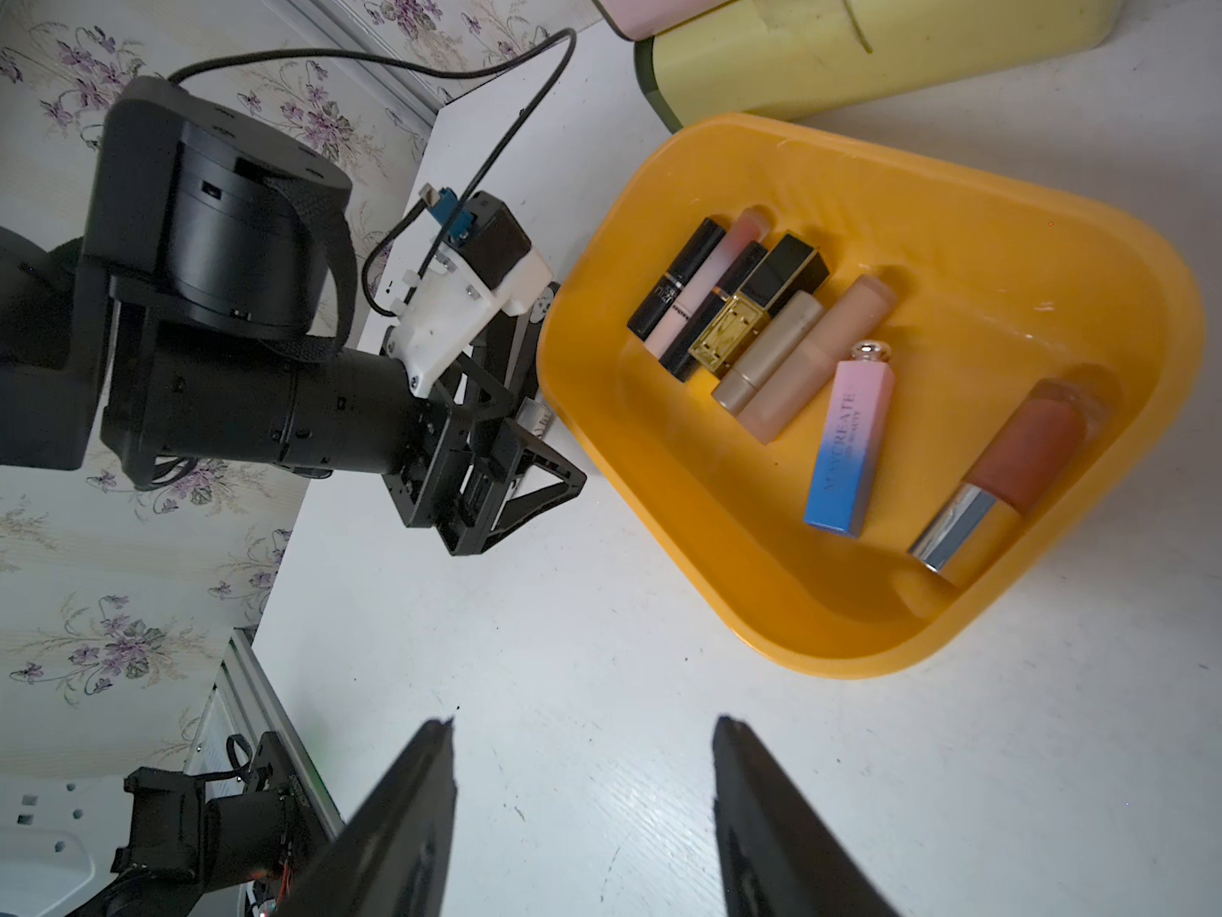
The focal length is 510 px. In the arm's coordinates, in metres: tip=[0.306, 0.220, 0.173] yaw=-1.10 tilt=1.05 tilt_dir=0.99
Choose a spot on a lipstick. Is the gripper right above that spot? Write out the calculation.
Lipstick: at (708, 237)
Spot straight below the gripper: (841, 713)
Error right in the picture ~ -0.025 m
Error up in the picture ~ 0.237 m
Picture right, in the arm's axes = (cos(yaw), sin(yaw)) = (cos(-1.10), sin(-1.10)) = (0.454, -0.891)
Picture up, in the arm's axes = (-sin(yaw), cos(yaw)) = (0.891, 0.454)
Move = error right * picture right + error up * picture up = -0.025 * (0.454, -0.891) + 0.237 * (0.891, 0.454) = (0.200, 0.130) m
Target = tip + move = (0.306, 0.220) + (0.200, 0.130) = (0.506, 0.350) m
Distance to move = sqrt(0.200**2 + 0.130**2) = 0.239 m
Lined up (within 0.02 m)? 0.239 >= 0.02, so no
